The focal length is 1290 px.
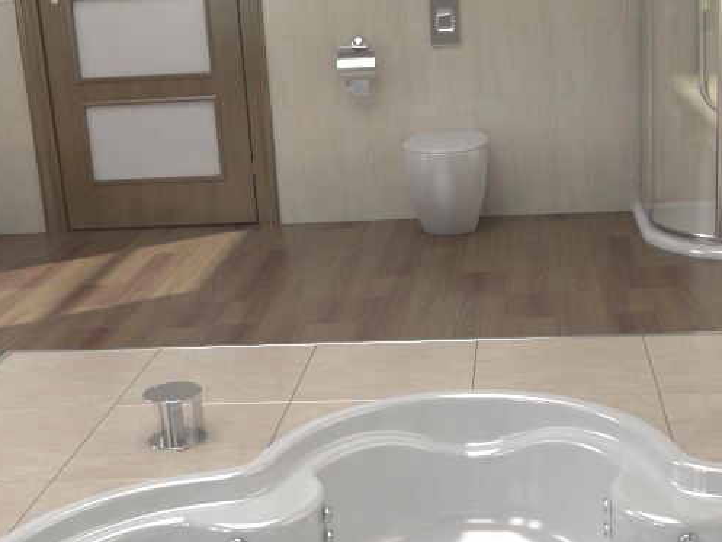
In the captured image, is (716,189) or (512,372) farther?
(716,189)

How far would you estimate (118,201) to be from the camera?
5771mm

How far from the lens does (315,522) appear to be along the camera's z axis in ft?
9.88

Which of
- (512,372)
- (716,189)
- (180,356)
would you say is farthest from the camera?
(716,189)

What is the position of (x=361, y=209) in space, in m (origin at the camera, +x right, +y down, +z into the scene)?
(0.00, -0.27, 5.63)

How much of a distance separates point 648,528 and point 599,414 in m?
0.48

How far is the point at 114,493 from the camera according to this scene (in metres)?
2.98

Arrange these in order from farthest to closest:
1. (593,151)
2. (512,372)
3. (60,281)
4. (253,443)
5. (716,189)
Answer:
(593,151), (60,281), (716,189), (512,372), (253,443)

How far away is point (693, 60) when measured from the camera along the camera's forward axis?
15.1 ft

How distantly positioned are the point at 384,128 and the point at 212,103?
0.76 metres

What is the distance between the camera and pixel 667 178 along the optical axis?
190 inches

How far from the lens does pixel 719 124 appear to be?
456 cm

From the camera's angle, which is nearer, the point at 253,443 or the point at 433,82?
the point at 253,443

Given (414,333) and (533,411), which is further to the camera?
(414,333)

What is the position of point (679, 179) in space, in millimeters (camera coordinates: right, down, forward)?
(1179, -338, 4763)

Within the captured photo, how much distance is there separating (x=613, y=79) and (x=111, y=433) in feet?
9.44

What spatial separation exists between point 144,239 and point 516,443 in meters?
2.64

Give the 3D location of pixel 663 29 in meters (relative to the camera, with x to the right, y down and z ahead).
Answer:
(1.10, -0.88, 4.72)

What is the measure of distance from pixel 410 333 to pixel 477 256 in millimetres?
951

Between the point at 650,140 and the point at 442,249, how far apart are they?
91cm

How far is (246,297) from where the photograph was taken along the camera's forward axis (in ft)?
15.1

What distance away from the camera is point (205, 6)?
5495 mm

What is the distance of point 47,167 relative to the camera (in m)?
5.74
